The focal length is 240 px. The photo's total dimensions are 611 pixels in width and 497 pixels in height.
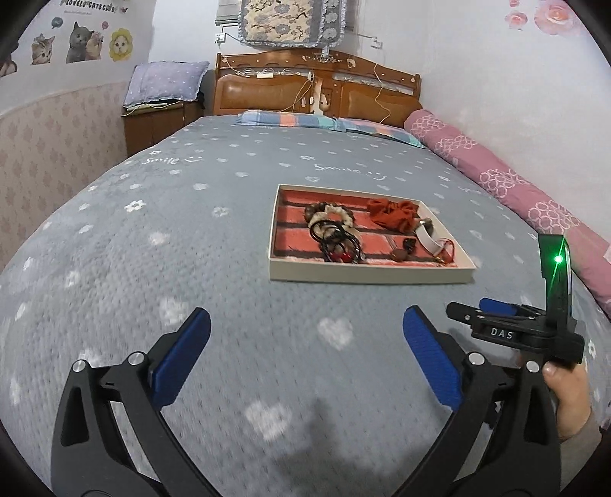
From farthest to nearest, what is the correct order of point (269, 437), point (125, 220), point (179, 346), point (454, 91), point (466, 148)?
point (454, 91) > point (466, 148) > point (125, 220) > point (269, 437) > point (179, 346)

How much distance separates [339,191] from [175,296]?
1.216 feet

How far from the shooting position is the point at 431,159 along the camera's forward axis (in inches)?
46.31

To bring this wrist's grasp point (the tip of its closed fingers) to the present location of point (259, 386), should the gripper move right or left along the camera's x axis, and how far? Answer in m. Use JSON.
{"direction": "left", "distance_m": 0.043}

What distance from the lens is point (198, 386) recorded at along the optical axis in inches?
6.72

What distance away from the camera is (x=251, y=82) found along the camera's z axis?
1.516m

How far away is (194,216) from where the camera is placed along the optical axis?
39.7 cm

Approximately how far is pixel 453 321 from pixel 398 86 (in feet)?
7.018

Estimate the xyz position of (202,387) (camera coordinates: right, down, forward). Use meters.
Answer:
(-0.094, 0.131, 0.171)

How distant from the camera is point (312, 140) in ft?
3.496

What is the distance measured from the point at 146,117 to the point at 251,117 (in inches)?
35.04

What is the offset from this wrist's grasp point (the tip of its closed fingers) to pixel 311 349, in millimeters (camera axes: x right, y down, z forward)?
(6, 75, 97)

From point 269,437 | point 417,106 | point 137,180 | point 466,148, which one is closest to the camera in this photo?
point 269,437

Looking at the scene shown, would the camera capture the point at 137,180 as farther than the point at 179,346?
Yes

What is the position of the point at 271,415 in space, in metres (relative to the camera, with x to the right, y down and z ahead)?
(-0.029, 0.149, 0.164)

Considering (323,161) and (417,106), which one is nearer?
(323,161)

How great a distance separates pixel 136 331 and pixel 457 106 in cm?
198.8

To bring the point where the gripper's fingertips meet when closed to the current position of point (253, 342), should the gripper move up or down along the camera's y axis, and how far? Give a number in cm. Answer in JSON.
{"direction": "down", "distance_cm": 6.7}

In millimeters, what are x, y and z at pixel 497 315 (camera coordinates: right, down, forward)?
(174, 65, 154)

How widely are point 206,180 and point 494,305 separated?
24.88 inches

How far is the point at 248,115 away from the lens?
131.0 centimetres

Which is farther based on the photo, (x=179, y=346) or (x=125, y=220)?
(x=125, y=220)

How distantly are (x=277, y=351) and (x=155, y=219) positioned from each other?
1.085 ft

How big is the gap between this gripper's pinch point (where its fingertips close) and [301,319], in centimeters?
13.7

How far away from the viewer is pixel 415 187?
687 mm

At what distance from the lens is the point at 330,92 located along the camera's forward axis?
160.5cm

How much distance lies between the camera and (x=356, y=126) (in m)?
1.439
